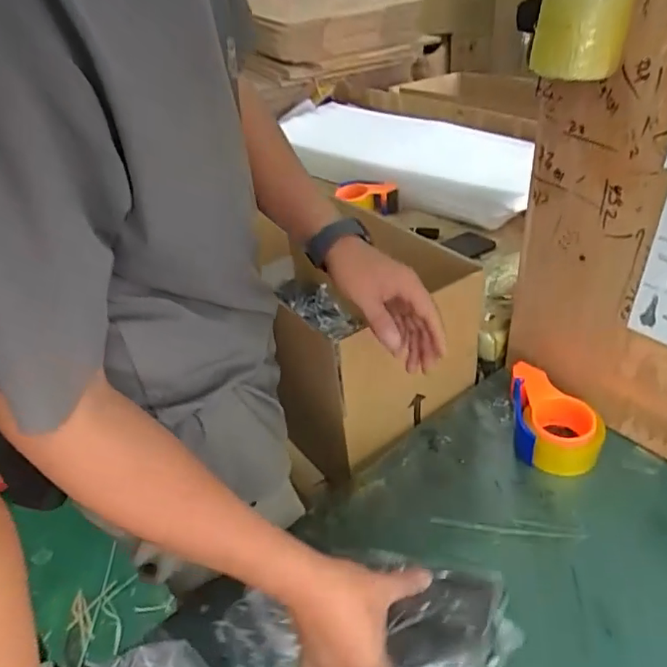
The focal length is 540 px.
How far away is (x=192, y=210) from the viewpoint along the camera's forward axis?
1.388ft

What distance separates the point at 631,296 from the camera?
65.5 centimetres

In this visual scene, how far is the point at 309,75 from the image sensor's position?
4.529ft

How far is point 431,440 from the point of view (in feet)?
2.567

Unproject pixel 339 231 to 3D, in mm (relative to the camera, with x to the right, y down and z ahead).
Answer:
(7, -111, 588)

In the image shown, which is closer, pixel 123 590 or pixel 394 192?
pixel 394 192

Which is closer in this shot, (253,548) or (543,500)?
(253,548)

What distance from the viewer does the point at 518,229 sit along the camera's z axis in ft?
3.513

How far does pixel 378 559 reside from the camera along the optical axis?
1.909ft

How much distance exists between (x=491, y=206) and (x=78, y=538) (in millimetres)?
1266

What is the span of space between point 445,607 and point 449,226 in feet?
2.600

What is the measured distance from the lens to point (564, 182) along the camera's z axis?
0.659 meters

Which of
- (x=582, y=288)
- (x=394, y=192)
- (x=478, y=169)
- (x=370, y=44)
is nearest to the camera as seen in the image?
(x=582, y=288)

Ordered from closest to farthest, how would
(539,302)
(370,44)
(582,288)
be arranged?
(582,288) → (539,302) → (370,44)

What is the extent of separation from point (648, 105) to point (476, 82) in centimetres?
98.1

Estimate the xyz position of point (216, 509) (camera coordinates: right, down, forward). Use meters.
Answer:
(-0.092, 0.139, 0.427)

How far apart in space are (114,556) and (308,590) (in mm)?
1142

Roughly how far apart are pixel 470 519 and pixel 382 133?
102.1 centimetres

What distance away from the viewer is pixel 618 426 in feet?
2.531

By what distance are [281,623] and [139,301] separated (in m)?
0.366

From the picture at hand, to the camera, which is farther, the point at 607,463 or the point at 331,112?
the point at 331,112

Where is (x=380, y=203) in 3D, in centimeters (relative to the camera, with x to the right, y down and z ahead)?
(10.3, -28.5, 118.0)

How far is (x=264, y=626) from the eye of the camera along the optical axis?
553 mm
